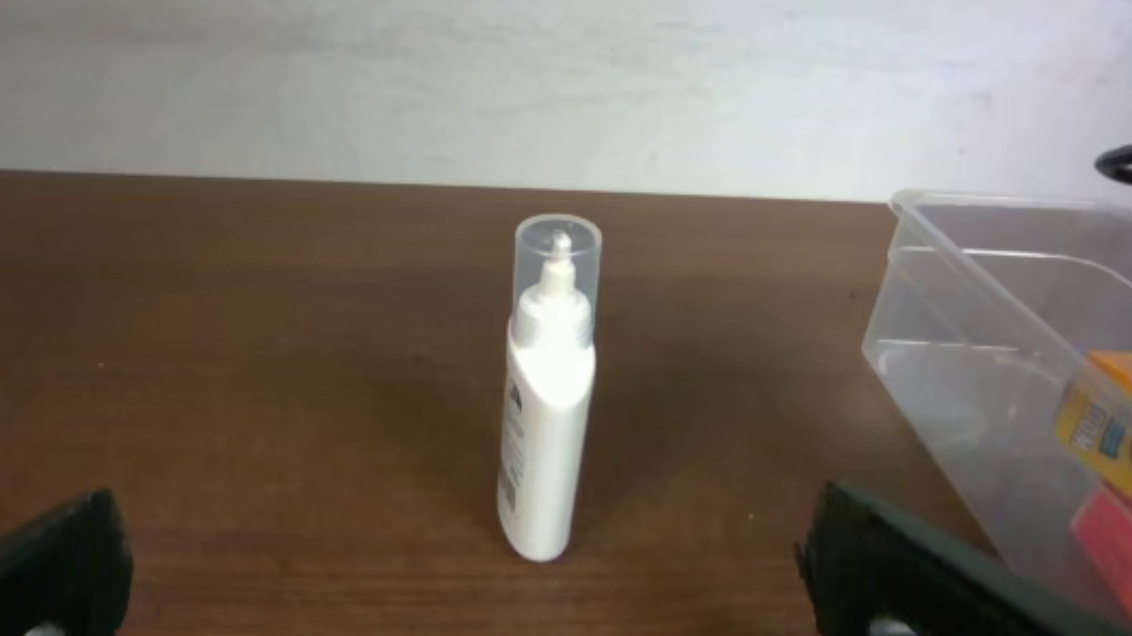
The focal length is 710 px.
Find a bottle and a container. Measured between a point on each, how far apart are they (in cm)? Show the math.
Bottle: pixel (550, 355), depth ≈ 24.5 cm
Container: pixel (1074, 284), depth ≈ 39.0 cm
Difference in the image plane ≈ 31.1 cm
Depth difference = 39.0 − 24.5 = 14.5 cm
Straight-line distance = √(difference in the image plane² + depth difference²) = √(31.1² + 14.5²) = 34.3 cm
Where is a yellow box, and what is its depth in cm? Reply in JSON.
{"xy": [1113, 444], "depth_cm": 24.0}
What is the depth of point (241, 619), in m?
0.26
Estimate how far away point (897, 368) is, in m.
0.39
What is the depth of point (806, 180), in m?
0.62
